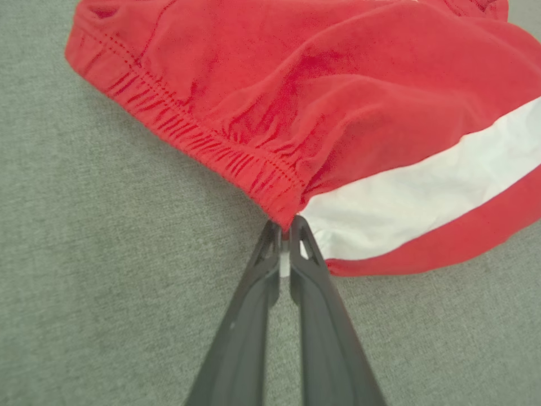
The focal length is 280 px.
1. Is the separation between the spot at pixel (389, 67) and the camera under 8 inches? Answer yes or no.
yes
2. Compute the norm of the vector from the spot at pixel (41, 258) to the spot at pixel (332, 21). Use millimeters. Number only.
170
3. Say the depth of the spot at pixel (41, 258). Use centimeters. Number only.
10.4
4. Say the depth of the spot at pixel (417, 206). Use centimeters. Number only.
14.4
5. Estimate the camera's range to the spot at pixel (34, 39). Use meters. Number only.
0.132
